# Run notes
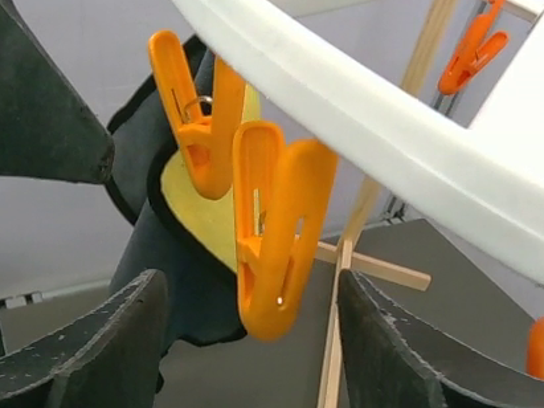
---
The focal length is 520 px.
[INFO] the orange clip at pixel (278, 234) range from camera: 0.130 m
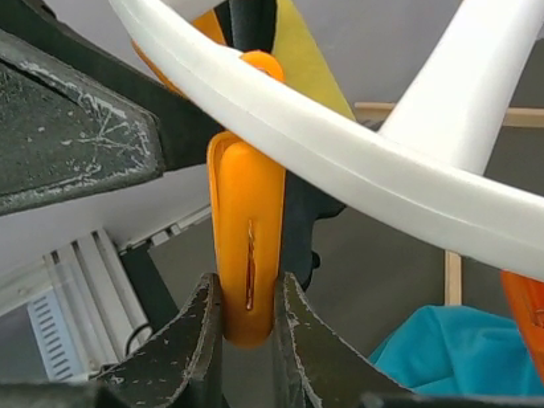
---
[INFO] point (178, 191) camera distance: 0.728 m
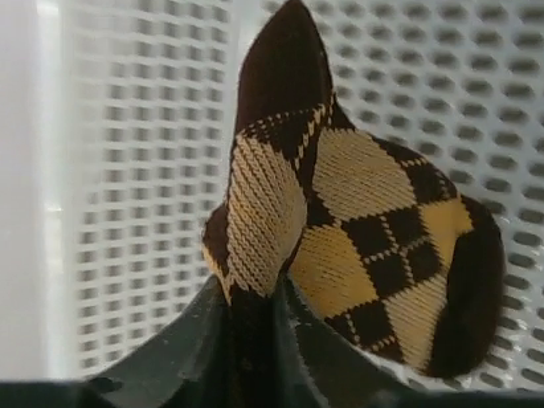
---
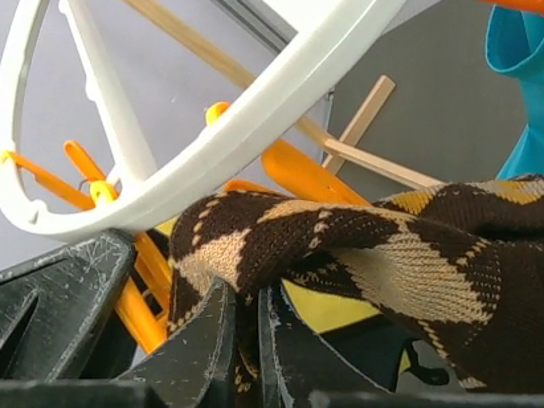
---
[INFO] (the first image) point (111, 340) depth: 0.093 m
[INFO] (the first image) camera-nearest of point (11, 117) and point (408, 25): point (11, 117)
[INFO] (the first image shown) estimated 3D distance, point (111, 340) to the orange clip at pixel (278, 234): 0.051 m
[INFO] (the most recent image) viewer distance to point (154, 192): 0.162 m
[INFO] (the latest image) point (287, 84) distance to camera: 0.132 m
